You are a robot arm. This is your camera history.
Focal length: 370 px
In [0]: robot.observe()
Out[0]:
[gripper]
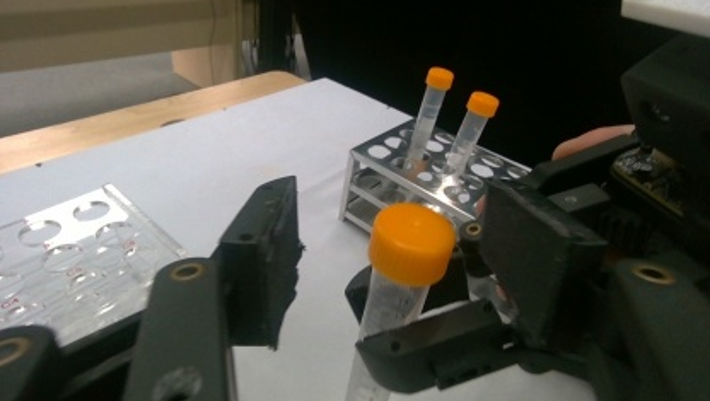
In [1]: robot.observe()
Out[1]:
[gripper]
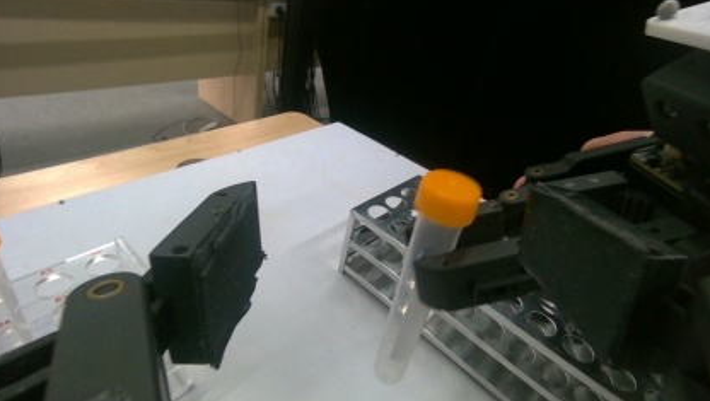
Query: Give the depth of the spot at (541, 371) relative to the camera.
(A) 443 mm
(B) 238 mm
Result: (B) 238 mm
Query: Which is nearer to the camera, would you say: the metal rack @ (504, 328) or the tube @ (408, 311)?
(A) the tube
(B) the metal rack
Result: (A) the tube
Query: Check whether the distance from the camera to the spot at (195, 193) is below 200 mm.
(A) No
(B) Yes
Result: (A) No
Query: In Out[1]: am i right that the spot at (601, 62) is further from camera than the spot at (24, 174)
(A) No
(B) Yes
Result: (B) Yes
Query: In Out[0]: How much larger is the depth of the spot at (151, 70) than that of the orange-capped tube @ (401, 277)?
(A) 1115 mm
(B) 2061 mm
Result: (B) 2061 mm
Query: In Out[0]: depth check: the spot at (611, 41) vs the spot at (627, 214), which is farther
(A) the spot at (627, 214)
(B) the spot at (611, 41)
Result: (B) the spot at (611, 41)
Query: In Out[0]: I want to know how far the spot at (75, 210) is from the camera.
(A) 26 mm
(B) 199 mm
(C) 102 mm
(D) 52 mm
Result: (B) 199 mm
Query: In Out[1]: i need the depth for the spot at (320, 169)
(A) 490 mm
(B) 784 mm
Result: (A) 490 mm
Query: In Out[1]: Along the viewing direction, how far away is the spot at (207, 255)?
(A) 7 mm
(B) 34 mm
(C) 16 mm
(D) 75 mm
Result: (D) 75 mm
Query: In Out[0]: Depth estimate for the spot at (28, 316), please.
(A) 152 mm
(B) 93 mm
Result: (A) 152 mm
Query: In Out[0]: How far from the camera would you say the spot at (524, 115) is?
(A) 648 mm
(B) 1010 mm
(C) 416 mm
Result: (B) 1010 mm
